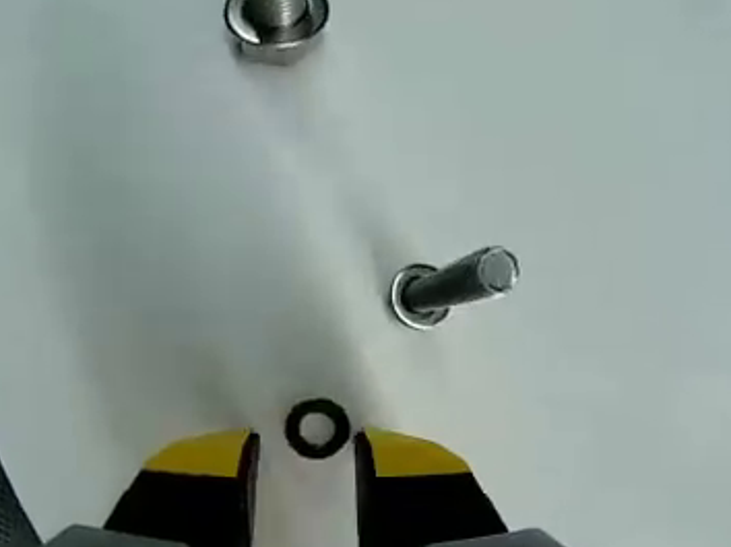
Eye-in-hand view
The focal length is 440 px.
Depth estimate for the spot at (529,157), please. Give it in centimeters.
Approximately 15.2 cm.
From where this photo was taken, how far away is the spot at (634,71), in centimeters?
Approximately 17.2 cm.
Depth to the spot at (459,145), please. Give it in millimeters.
Approximately 147 mm.
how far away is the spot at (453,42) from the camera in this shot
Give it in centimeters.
Approximately 15.4 cm.
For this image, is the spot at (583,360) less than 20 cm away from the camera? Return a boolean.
True
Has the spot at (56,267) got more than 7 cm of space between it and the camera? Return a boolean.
True
